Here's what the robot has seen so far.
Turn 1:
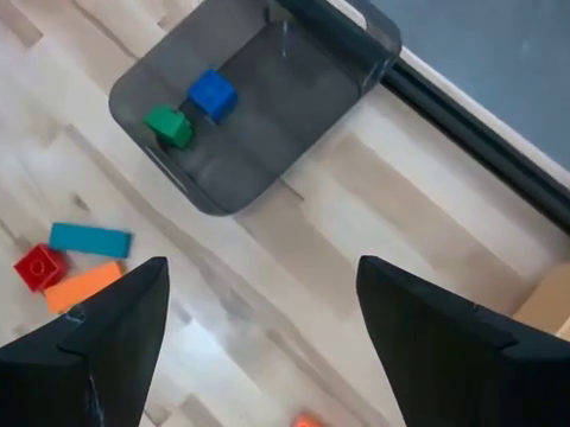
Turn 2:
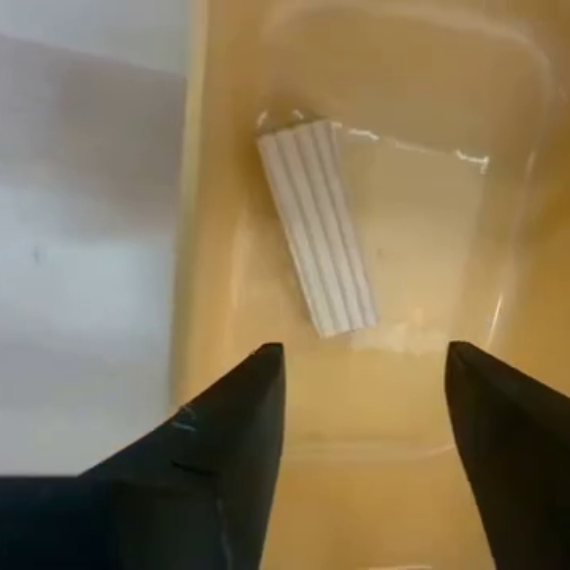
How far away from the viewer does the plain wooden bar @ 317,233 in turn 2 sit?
17.2 centimetres from the camera.
